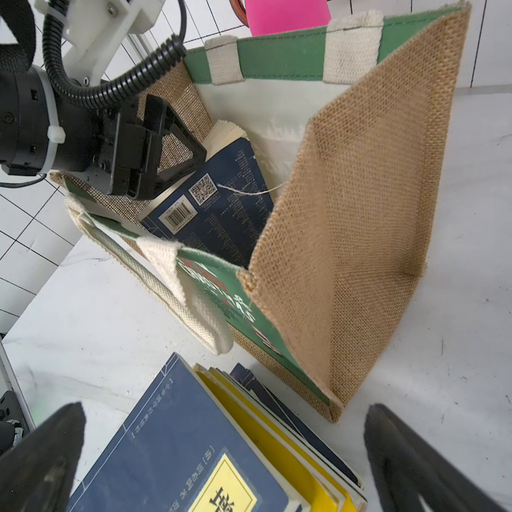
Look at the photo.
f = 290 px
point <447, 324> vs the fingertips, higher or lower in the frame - Higher.
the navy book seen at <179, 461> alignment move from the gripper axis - Left by 30 millimeters and down by 113 millimeters.
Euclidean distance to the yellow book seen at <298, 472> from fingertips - 125 millimeters.
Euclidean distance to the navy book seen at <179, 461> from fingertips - 128 millimeters.
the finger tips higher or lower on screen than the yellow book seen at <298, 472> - Higher.
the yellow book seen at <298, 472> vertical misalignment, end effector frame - Down by 107 millimeters.
